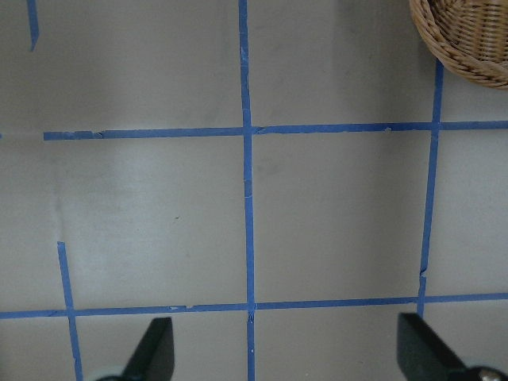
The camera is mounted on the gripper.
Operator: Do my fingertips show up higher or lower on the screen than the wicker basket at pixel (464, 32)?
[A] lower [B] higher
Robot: A
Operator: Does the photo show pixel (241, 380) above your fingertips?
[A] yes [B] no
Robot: B
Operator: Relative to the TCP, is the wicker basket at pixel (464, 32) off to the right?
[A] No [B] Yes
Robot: B
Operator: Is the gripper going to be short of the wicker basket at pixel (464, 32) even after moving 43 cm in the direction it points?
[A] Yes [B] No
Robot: B
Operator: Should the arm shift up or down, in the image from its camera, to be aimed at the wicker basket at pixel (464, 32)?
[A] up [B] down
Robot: A
